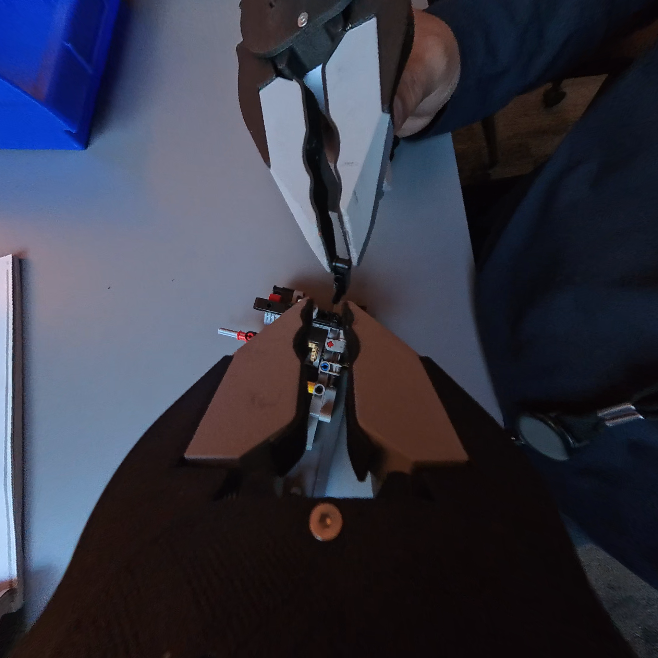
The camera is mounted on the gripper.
- farther from camera (point [220, 289] vs point [618, 153]): point [220, 289]
- depth reading for point [293, 8] (millimeters): 131
- line length point [220, 289] to point [579, 210] (millimeters): 249
